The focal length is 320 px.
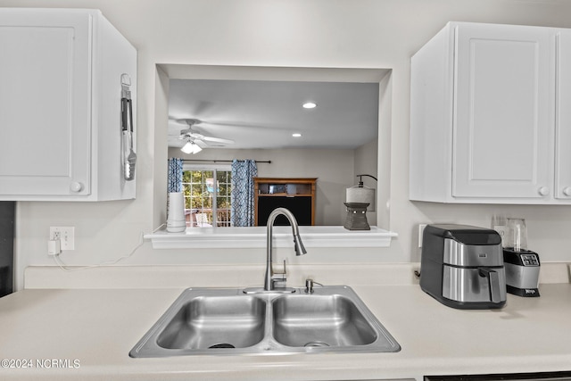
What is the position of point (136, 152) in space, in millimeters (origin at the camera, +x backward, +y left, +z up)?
(-1473, 689, 178)

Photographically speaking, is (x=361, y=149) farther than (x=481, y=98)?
Yes

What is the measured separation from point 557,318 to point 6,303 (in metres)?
2.06

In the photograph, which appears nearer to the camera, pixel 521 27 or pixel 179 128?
pixel 521 27

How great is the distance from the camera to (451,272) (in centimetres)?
123

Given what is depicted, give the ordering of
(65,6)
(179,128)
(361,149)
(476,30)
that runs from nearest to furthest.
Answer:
1. (476,30)
2. (65,6)
3. (179,128)
4. (361,149)

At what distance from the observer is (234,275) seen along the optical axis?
1479 mm

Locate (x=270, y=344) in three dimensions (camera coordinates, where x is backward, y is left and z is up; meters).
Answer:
(-0.96, 0.04, -0.46)

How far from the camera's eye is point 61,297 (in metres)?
1.33

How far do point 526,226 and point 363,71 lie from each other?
3.70 feet

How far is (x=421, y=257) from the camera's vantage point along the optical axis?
4.73 feet

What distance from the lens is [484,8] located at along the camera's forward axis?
5.06ft

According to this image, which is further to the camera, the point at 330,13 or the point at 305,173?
the point at 305,173

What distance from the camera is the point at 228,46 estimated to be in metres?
1.49

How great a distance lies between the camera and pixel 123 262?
4.85 ft

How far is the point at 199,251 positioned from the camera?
1516 mm

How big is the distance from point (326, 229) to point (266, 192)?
5.42 meters

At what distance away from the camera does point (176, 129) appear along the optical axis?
492 centimetres

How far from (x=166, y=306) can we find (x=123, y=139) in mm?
699

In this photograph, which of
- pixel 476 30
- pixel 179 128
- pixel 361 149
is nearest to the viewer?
pixel 476 30

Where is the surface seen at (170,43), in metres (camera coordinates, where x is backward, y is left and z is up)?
(-1.48, 0.53, 0.69)

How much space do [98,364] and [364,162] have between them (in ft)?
20.1

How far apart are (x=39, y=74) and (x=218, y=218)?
618 centimetres
